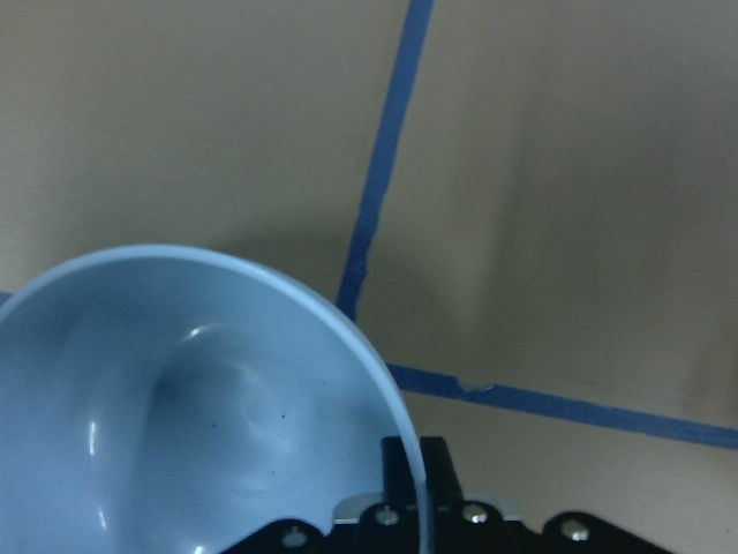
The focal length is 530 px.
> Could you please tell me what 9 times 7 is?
Nine times seven is 63.
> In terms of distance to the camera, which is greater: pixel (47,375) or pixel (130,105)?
Pixel (130,105).
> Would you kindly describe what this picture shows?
A black gripper is at the rim of a light blue bowl, above a beige surface marked with dark blue lines.
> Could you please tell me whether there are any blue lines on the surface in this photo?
Yes, there are blue lines on the surface.
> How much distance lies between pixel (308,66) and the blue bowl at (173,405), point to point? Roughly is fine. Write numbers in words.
Fourteen centimetres.
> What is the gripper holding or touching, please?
The rim of a light blue bowl.
